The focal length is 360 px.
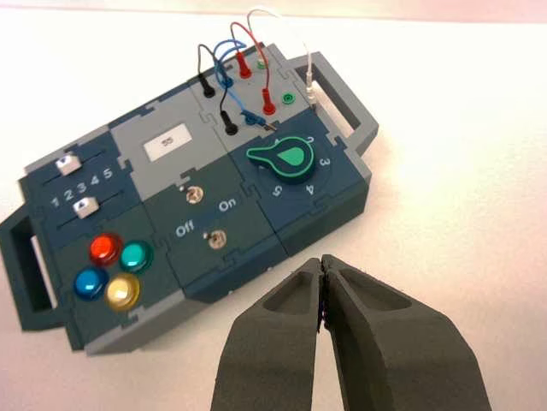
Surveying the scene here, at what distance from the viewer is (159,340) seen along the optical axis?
0.411m

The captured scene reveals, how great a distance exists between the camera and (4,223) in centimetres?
39.3

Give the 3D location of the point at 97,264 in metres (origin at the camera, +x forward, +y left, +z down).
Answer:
(0.356, 0.165, 0.055)

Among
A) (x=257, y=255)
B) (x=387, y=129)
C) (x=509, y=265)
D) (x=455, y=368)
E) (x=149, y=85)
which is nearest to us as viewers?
(x=455, y=368)

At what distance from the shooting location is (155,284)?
0.341 meters

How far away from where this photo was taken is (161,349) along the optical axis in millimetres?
408

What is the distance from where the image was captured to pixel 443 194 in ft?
1.347

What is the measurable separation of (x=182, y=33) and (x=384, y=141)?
34.6cm

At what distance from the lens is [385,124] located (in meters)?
0.452

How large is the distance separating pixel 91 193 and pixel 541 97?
540mm

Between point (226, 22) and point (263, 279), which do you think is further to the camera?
point (226, 22)

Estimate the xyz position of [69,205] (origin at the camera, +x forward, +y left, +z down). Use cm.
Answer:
(38.4, 20.6, -0.1)

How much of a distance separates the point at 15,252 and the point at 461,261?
1.516 feet

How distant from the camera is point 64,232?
375mm

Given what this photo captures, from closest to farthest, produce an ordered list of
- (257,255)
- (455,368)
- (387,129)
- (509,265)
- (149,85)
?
(455,368) → (257,255) → (509,265) → (387,129) → (149,85)

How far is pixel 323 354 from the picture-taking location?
0.379 m

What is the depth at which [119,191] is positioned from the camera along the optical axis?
38.1 cm

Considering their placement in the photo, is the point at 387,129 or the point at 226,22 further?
the point at 226,22

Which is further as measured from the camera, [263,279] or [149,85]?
[149,85]

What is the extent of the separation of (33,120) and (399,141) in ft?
1.678

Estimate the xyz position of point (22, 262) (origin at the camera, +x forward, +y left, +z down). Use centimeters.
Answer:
(37.7, 24.7, 5.6)

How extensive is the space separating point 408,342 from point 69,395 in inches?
17.86
